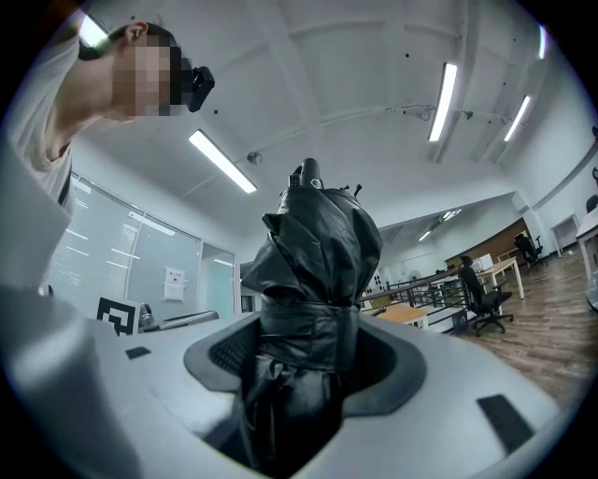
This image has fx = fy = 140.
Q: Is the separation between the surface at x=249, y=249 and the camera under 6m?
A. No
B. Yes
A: B
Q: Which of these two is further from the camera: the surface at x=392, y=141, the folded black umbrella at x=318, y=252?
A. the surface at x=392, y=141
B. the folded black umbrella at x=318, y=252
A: A
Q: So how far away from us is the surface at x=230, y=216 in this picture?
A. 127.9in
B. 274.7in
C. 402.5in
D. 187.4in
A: A
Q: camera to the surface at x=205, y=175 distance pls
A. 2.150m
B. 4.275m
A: A
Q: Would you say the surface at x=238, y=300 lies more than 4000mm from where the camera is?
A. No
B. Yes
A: A
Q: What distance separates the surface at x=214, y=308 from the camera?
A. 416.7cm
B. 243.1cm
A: B
